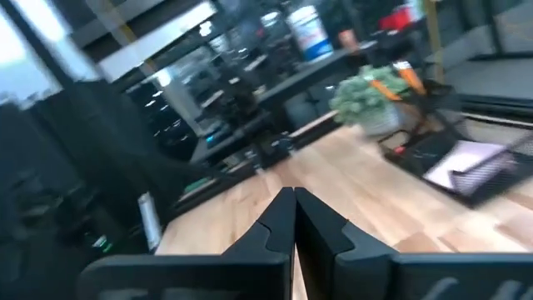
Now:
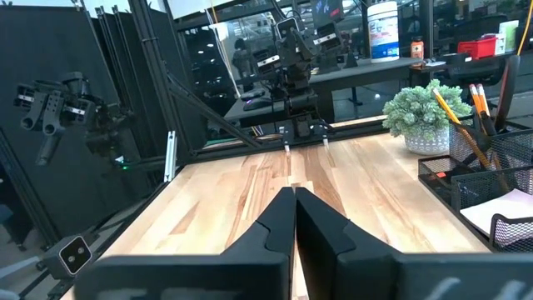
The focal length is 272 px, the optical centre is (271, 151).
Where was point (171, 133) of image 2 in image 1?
[142, 198]
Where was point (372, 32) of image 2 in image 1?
[300, 38]
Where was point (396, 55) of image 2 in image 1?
[329, 50]
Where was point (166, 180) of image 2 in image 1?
[152, 246]
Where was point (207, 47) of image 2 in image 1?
[153, 97]
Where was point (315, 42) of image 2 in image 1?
[247, 68]
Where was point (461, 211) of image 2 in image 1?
[424, 175]
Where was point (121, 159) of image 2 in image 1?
[100, 242]
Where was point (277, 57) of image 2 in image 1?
[221, 91]
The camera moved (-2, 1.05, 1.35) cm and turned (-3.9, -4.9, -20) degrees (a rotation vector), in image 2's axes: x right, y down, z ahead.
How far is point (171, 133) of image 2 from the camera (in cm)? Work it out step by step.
Same point in image 1: (142, 198)
Lens distortion: small
Corrected for the turn = (142, 198) rotated by (3.9, 4.9, 20) degrees = (165, 137)
Parallax in x = 165 - 171 = -6 px, too small to triangulate
Estimated depth: about 74.8 cm
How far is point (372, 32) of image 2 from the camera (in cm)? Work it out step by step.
Same point in image 1: (300, 38)
Lens distortion: small
Corrected for the turn = (300, 38) rotated by (3.9, 4.9, 20) degrees = (367, 35)
Parallax in x = 367 - 372 = -5 px, too small to triangulate
Estimated depth: about 106.2 cm
